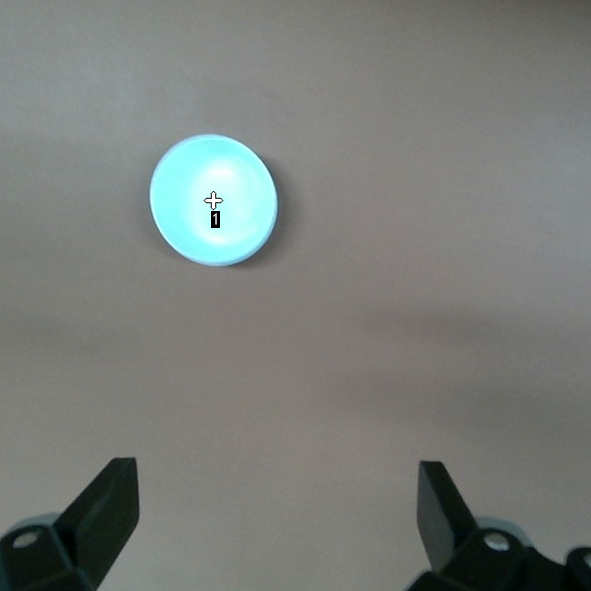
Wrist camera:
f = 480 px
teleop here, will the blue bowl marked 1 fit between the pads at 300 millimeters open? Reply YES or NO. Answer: YES
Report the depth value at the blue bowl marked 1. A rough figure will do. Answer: 491 millimeters
